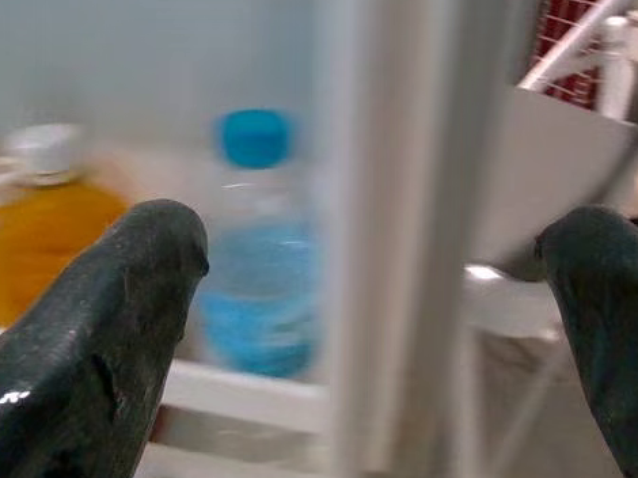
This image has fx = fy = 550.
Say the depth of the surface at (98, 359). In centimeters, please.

Maybe 6.3 cm.

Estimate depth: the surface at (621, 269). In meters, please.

It's roughly 0.077 m from the lens.

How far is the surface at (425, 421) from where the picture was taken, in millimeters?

The camera is 247 mm from the surface at (425, 421).

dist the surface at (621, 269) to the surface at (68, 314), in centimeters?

Approximately 7.3 cm.

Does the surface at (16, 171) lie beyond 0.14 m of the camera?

yes

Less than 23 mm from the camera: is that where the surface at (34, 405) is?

no

